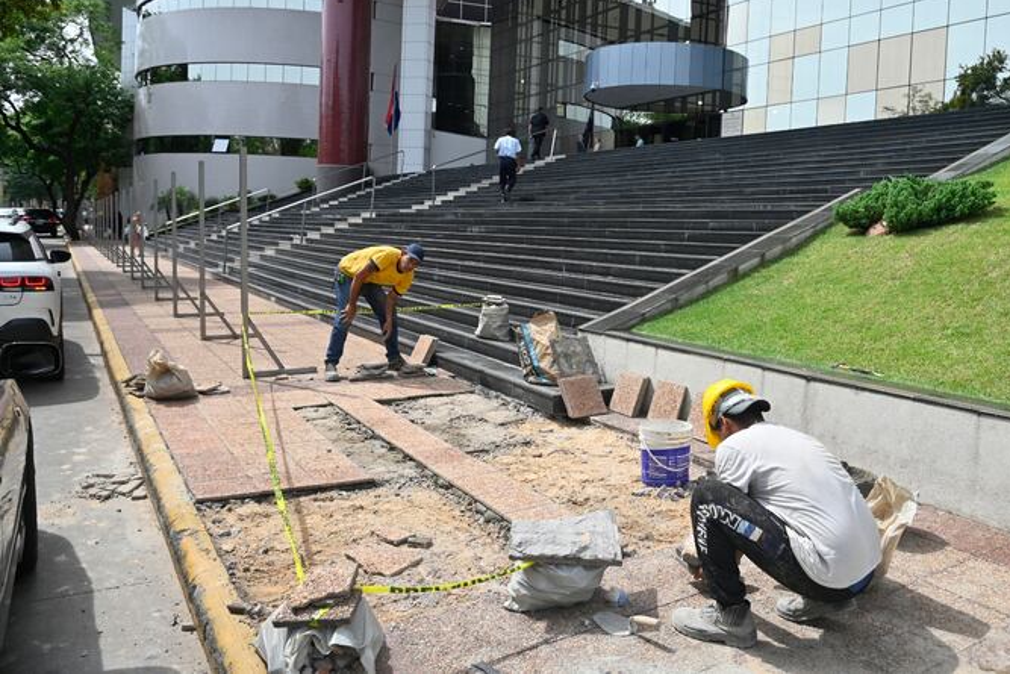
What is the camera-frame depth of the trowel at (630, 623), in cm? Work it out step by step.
Opposite edges: (592, 620), (660, 626)
True span across the view: about 29.9 cm
Apparent span = sqrt((660 - 592)^2 + (626 - 620)^2) = 68 px
Focal length: about 800 px
Distance = focal length * true span / apparent span = 800 * 29.9 / 68 = 351.8 cm
